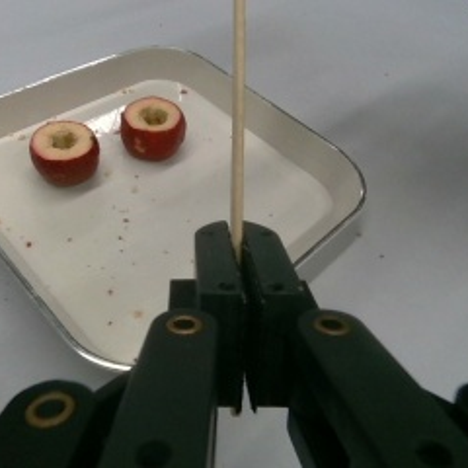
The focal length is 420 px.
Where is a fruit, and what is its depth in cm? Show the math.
Pixel: (63, 147)
Edge pixels: (30, 154), (98, 154)
Size in pixels = 98 - 30 = 68 px
Actual size: about 2.8 cm
Depth = focal length * actual size / size in pixels = 420 * 2.8 / 68 = 17.3 cm
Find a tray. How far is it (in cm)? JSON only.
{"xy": [92, 238], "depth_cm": 17.2}
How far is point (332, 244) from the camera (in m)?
0.190
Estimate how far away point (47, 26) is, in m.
0.275
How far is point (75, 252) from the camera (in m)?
0.167
